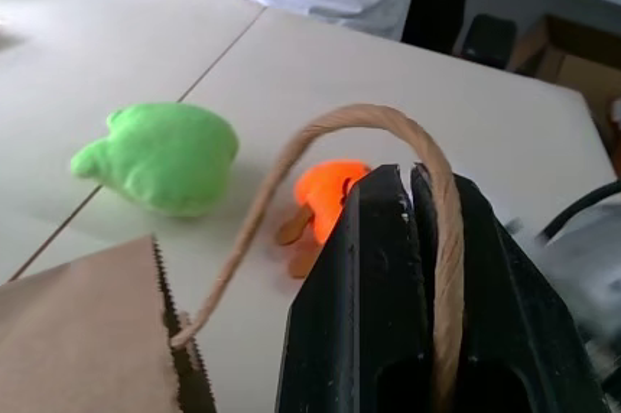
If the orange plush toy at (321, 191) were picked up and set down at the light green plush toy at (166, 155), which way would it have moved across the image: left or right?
left
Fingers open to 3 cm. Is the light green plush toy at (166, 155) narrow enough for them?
nope
